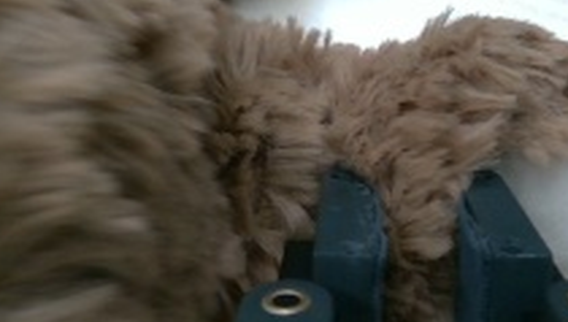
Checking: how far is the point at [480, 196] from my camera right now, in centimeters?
8.6 cm
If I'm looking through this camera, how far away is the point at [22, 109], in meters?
0.075 m
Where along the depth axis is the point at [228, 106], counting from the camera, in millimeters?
102 mm
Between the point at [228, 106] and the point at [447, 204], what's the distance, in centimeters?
4.0 cm
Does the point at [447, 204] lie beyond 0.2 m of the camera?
no
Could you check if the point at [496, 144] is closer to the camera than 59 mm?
no
